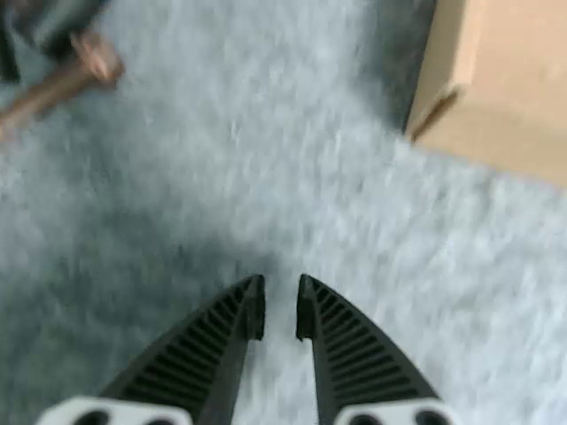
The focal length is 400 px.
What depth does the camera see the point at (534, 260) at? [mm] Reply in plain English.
In camera coordinates, the point at (534, 260) has a depth of 141 millimetres.
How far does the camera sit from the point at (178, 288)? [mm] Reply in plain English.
The point at (178, 288) is at a depth of 135 millimetres.
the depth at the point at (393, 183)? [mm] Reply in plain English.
In camera coordinates, the point at (393, 183) has a depth of 144 millimetres.
